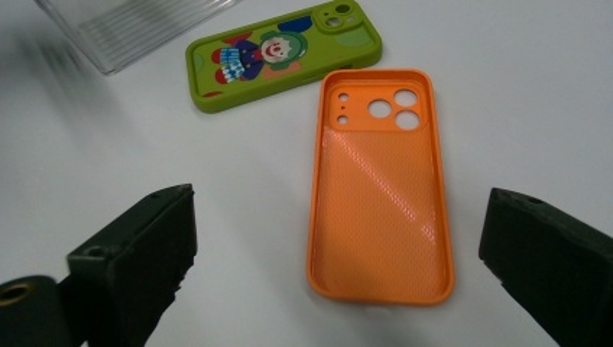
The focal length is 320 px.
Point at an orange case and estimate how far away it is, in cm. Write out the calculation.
Pixel: (380, 188)
Endpoints: (313, 187), (444, 187)
Apparent size = 444 - 313 = 131 px
Real size ≈ 7.7 cm
Distance from the camera = focal length · real size / apparent size = 320 · 7.7 / 131 = 18.8 cm
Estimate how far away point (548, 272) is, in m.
0.070
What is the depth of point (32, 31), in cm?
33.0
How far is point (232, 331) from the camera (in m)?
0.165
